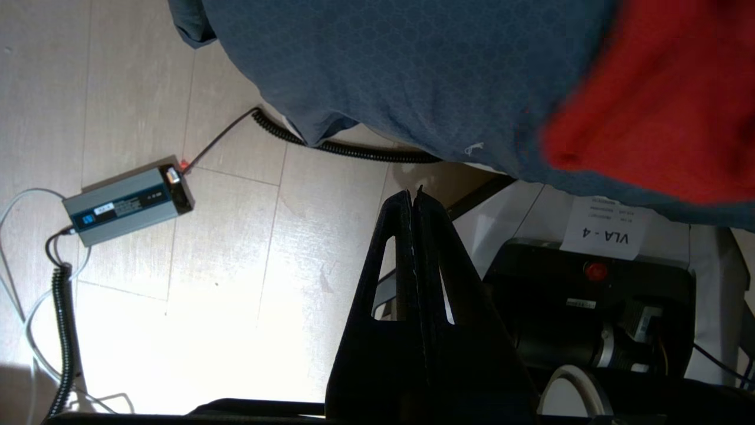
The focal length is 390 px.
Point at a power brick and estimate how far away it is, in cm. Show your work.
Location: (127, 204)
Edge pixels: (120, 175), (140, 229)
Apparent span = √((140 - 120)² + (229 - 175)²) = 58 px
Real span ≈ 11.4 cm
Distance = focal length × real span / apparent span = 390 × 11.4 / 58 = 76.7 cm
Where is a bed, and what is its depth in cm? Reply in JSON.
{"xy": [413, 71], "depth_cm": 20.1}
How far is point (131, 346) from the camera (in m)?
0.880
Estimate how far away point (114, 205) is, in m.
0.760
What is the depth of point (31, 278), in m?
0.847
